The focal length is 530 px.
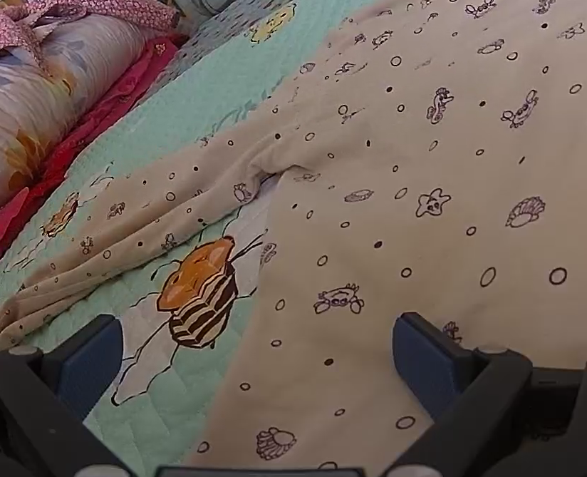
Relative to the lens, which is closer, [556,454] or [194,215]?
[556,454]

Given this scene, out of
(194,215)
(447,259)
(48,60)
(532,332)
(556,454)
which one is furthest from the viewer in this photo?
(48,60)

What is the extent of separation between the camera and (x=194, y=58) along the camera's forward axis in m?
1.098

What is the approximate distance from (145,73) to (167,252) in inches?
40.44

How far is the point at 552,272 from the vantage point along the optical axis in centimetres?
12.9

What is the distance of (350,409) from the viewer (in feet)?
0.463

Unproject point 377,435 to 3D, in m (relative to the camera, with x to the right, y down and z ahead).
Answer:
(0.022, 0.051, 0.130)

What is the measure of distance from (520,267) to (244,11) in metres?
1.190

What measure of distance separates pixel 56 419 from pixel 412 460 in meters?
0.050

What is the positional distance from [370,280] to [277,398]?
0.159ft

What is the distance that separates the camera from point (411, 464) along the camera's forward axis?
0.064m

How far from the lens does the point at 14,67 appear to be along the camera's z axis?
0.902 m

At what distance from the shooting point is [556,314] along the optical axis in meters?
0.120

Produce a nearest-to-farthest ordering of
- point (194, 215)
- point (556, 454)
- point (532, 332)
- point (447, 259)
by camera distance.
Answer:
point (556, 454) → point (532, 332) → point (447, 259) → point (194, 215)

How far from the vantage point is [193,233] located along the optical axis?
285 millimetres

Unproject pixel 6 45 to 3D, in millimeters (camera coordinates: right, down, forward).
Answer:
(-575, -381, 909)

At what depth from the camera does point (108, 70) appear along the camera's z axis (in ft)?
3.647

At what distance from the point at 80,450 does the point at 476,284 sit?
0.379ft

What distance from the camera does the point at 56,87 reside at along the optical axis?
0.943 m

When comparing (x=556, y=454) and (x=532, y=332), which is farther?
(x=532, y=332)

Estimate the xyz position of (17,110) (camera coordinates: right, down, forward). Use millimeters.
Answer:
(-491, -222, 840)

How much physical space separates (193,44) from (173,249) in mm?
1145
